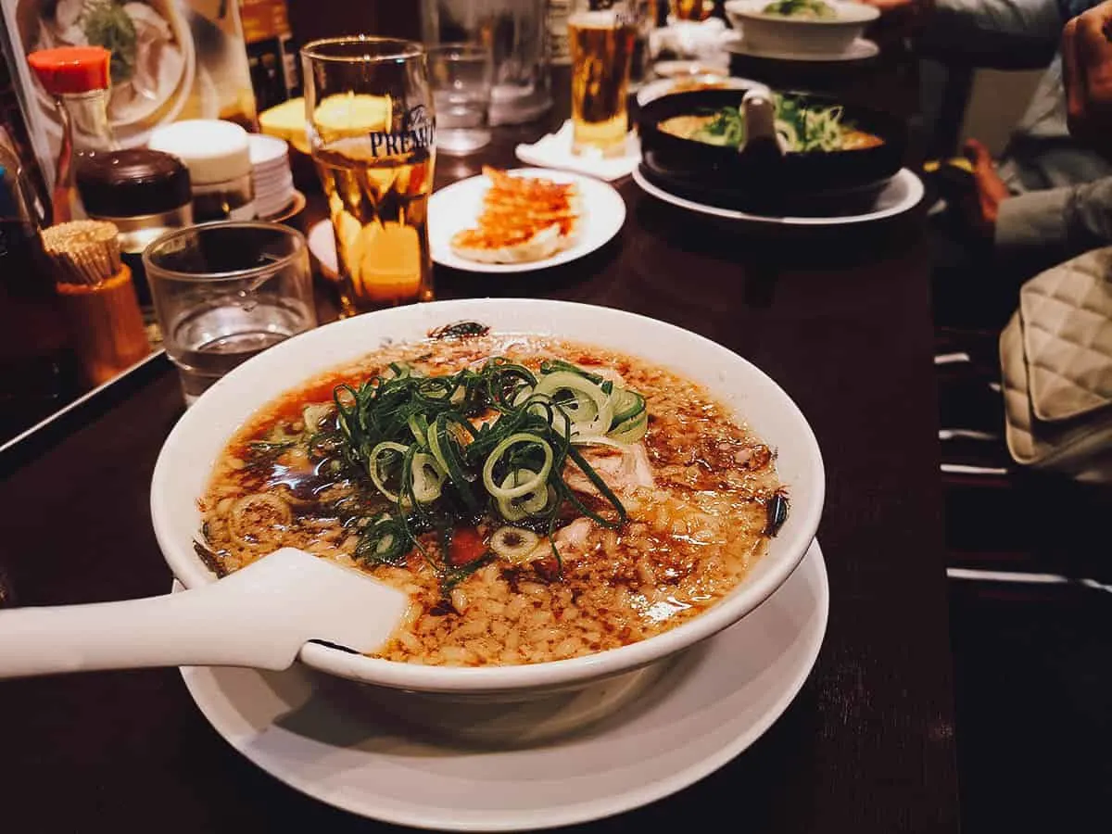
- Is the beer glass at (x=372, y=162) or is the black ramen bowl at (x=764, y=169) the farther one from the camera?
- That's the black ramen bowl.
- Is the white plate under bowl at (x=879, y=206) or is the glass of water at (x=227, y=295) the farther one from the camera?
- That's the white plate under bowl.
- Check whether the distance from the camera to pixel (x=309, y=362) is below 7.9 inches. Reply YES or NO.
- NO
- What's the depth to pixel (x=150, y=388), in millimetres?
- That's 557 millimetres.
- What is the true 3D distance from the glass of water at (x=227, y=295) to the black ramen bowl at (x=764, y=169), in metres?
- About 0.33 metres.
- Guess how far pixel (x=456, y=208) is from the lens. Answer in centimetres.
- Pixel (x=456, y=208) sits about 75 centimetres away.
